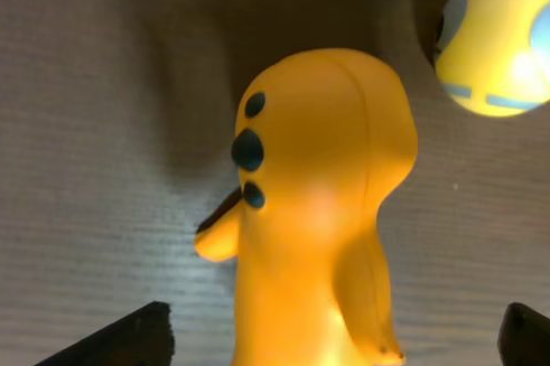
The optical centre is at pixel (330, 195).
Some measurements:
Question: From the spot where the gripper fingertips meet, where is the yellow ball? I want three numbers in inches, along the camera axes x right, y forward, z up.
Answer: (2.5, 1.1, 3.4)

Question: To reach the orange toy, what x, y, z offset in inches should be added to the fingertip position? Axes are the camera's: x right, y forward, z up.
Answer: (0.0, 0.6, 1.9)

